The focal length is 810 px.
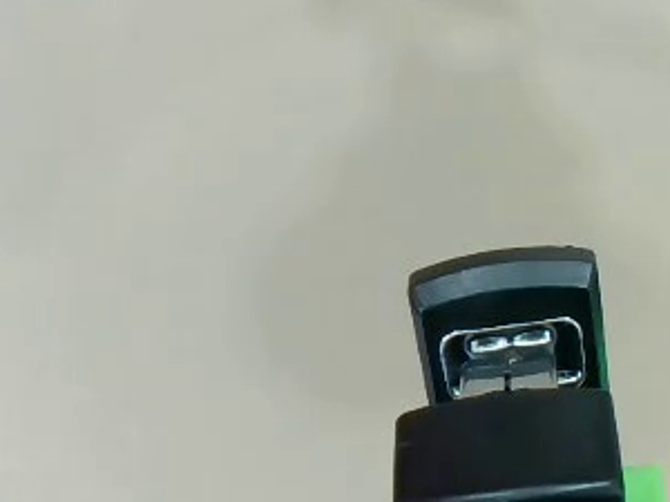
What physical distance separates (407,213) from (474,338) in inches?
9.65

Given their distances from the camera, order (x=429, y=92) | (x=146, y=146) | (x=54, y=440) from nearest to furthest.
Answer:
(x=429, y=92) < (x=146, y=146) < (x=54, y=440)

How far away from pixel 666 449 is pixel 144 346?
27.6cm

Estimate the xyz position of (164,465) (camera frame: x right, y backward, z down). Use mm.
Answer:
(-97, -432, 116)

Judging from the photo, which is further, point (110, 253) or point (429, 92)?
point (110, 253)

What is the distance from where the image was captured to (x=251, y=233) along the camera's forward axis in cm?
38.8

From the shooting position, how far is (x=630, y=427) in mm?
384

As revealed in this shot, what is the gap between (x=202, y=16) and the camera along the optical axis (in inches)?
14.32

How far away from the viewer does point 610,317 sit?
0.370 meters

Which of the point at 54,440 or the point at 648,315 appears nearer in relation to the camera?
the point at 648,315

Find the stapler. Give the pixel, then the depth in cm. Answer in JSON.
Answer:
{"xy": [510, 402], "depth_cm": 9.5}

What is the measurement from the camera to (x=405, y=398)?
39.9 cm

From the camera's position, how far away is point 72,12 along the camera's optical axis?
0.373 metres

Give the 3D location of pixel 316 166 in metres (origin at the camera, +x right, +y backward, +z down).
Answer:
(-0.009, -0.374, -0.039)

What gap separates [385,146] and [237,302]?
0.349ft

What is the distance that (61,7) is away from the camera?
373 millimetres

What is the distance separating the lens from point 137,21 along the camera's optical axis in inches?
14.53

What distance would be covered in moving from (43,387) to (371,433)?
0.186 m
